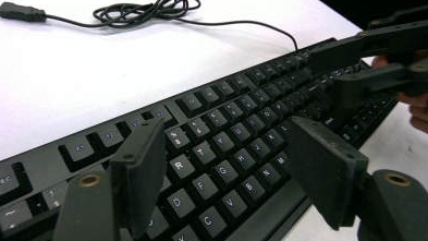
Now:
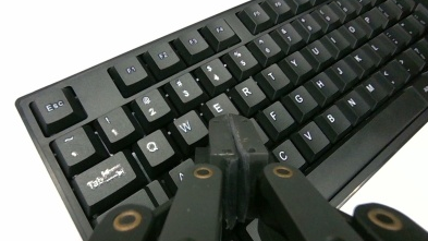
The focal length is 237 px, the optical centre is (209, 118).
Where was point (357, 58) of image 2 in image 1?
[271, 136]
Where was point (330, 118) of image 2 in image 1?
[248, 186]
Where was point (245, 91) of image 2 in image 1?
[178, 165]
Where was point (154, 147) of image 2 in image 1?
hidden
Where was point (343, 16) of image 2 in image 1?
[260, 104]
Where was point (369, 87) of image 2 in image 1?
[280, 160]
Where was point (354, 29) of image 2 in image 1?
[268, 114]
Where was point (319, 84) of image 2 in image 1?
[240, 158]
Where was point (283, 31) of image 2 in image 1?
[212, 115]
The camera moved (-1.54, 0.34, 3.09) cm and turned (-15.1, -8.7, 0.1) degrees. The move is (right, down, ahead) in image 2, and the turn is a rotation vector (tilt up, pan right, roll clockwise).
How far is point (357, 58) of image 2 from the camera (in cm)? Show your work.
Same point in image 1: (271, 136)
Lens distortion: small
With the camera's turn undone = (271, 136) rotated by (15.1, 8.7, -0.1) degrees = (313, 72)
Parallax in x = 313 − 357 = -44 px
Pixels from centre = 313 − 209 = 104 px
Depth = (focal length × move right − pixels from centre × move ahead) ÷ parallax = (237 × (-1.54) − 104 × 3.09) ÷ (-44) = (-364.98 − 321.36) ÷ (-44) = -686.34 ÷ (-44) = 15.6 cm
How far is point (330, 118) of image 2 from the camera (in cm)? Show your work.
Same point in image 1: (248, 186)
Lens distortion: small
With the camera's turn undone = (248, 186) rotated by (15.1, 8.7, -0.1) degrees = (284, 123)
Parallax in x = 284 − 330 = -46 px
Pixels from centre = 284 − 209 = 75 px
Depth = (focal length × move right − pixels from centre × move ahead) ÷ parallax = (237 × (-1.54) − 75 × 3.09) ÷ (-46) = (-364.98 − 231.75) ÷ (-46) = -596.73 ÷ (-46) = 13.0 cm
